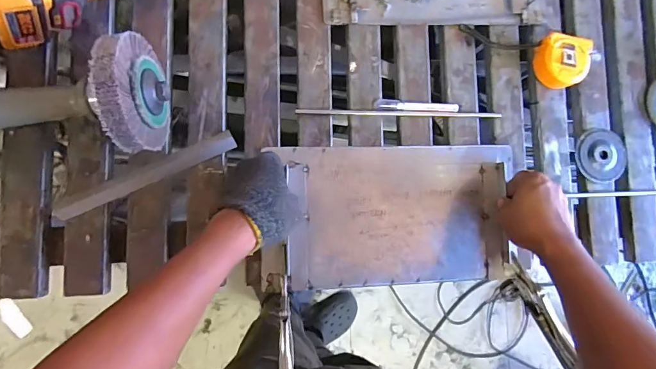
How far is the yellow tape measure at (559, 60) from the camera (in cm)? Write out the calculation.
Opposite edges: (531, 61), (591, 61)
True size parallel to the image plane: about 9.5 cm
Size in pixels = 591 - 531 = 60 px
Focal length: about 400 px
Depth = focal length * true size / size in pixels = 400 * 9.5 / 60 = 63.3 cm
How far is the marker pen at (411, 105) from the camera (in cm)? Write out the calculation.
Opposite edges: (374, 104), (459, 108)
True size parallel to the image plane: about 12.9 cm
Size in pixels = sqrt((459 - 374)^2 + (108 - 104)^2) = 85 px
Depth = focal length * true size / size in pixels = 400 * 12.9 / 85 = 60.7 cm
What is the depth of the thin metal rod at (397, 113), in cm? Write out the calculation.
Opposite edges: (294, 112), (501, 116)
True size parallel to the image plane: about 31.1 cm
Size in pixels = sqrt((501 - 294)^2 + (116 - 112)^2) = 207 px
Depth = focal length * true size / size in pixels = 400 * 31.1 / 207 = 60.1 cm
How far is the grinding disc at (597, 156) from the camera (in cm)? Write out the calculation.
Opposite edges: (601, 128), (601, 183)
True size parallel to the image plane: about 8.8 cm
Size in pixels = 183 - 128 = 55 px
Depth = focal length * true size / size in pixels = 400 * 8.8 / 55 = 64.0 cm
